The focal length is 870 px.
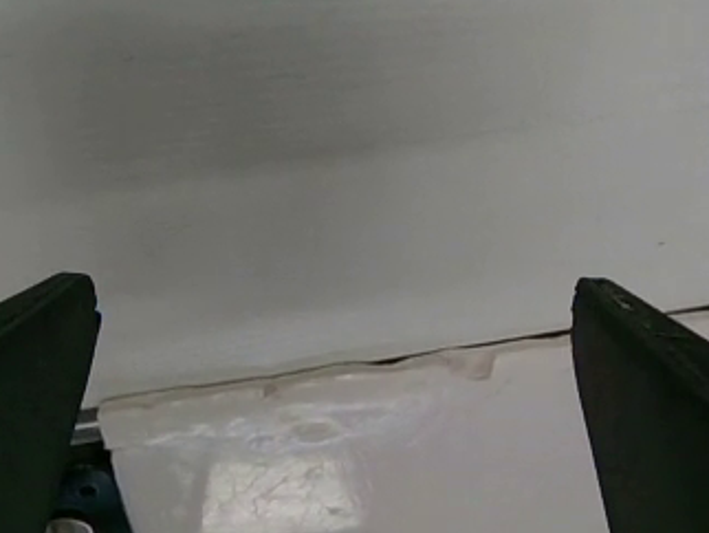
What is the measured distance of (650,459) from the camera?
4.34 inches

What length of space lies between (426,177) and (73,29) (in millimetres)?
112

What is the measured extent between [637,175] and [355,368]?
0.120 metres

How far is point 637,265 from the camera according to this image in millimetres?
310

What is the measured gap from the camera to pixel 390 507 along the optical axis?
37.4 cm

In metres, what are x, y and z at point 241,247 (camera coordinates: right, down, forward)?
(-0.036, -0.006, 0.274)

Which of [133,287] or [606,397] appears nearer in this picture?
[606,397]

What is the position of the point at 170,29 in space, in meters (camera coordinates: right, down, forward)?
(-0.048, -0.062, 0.222)

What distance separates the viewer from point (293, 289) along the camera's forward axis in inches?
11.40

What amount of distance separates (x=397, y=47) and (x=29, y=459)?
0.504 feet

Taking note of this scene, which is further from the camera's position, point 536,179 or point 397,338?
point 397,338

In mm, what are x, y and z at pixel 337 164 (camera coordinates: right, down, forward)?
(-5, -31, 259)

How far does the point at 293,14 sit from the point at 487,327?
0.144 metres

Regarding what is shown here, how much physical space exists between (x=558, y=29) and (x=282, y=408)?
16.5cm

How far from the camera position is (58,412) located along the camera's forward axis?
0.137 m

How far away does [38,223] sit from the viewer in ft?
0.834

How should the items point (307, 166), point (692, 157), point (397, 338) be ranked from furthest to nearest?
point (397, 338), point (692, 157), point (307, 166)

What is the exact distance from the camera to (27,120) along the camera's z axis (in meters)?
0.232

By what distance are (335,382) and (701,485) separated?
22.7cm

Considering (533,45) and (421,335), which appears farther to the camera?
(421,335)

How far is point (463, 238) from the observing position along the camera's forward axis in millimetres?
288

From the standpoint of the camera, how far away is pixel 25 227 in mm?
255

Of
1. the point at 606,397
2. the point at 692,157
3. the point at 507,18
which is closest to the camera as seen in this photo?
the point at 606,397
